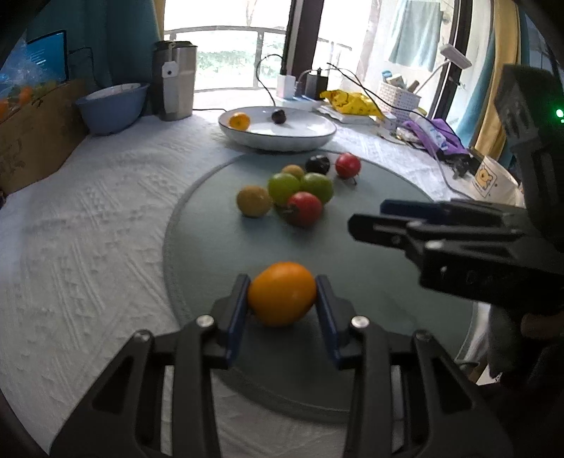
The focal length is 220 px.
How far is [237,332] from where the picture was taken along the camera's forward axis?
0.081m

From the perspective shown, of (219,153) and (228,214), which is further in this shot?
(219,153)

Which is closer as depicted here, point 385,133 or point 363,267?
point 363,267

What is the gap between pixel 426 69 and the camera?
0.983m

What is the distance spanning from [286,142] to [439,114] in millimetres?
1069

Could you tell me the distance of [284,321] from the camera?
0.100 meters

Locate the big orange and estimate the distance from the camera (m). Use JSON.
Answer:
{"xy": [282, 292], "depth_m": 0.099}

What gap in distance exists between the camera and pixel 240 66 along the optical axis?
156.6cm

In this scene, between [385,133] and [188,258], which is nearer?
[188,258]

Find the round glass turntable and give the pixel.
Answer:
[369, 253]

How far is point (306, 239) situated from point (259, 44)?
211.8 cm

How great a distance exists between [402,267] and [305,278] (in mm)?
105

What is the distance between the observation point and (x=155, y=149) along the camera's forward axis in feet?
0.840

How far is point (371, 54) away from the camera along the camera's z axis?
5.110 feet

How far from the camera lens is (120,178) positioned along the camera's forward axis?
0.658 ft

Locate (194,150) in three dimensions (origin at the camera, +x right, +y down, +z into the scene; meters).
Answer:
(-0.115, -0.104, 0.262)

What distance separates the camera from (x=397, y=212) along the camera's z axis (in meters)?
0.155

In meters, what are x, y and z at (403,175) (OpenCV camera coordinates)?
(0.190, -0.080, 0.287)

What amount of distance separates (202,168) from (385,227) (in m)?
0.202
